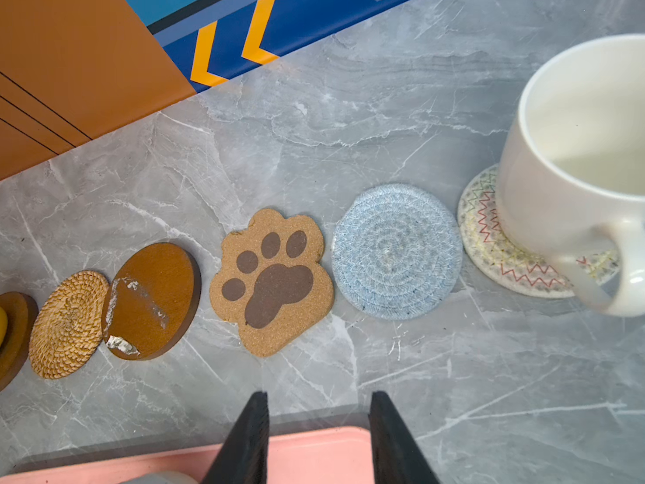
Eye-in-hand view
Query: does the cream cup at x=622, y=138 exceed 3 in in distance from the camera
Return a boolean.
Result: true
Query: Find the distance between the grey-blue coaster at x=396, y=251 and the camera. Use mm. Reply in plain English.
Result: The range from the camera to the grey-blue coaster at x=396, y=251 is 237 mm.
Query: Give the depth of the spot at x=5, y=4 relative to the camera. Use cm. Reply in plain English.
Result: The estimated depth of the spot at x=5, y=4 from the camera is 32.1 cm.
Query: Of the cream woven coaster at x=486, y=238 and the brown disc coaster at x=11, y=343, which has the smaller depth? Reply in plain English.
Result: Depth-wise, of the cream woven coaster at x=486, y=238 and the brown disc coaster at x=11, y=343, the nearer is the cream woven coaster.
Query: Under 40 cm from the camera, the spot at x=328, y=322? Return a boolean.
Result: true
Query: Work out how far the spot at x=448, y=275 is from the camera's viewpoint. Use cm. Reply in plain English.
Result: From the lens, the spot at x=448, y=275 is about 21.8 cm away.
